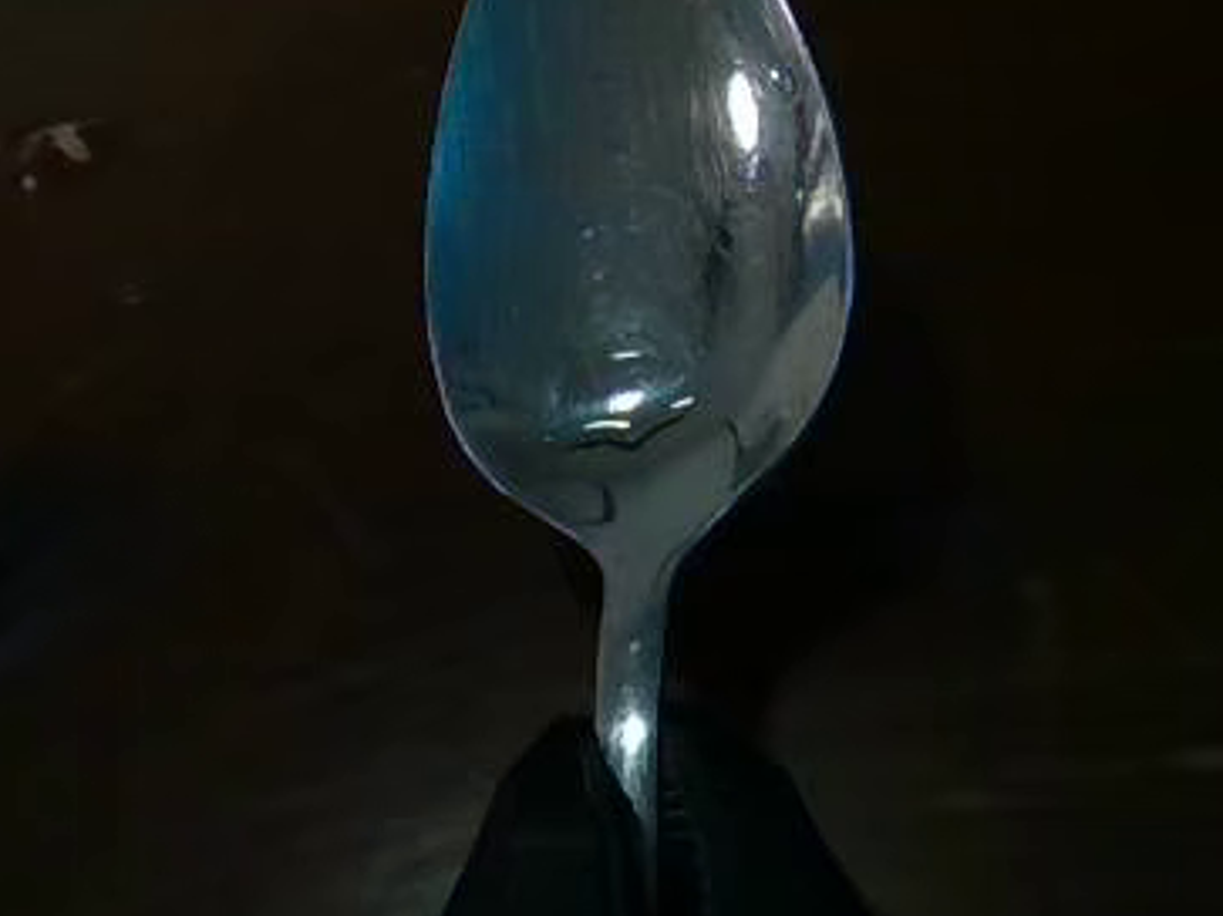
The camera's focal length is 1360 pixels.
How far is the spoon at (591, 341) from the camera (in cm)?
12.6
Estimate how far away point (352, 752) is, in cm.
13.2
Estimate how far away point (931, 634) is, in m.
0.120
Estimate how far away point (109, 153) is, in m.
0.191
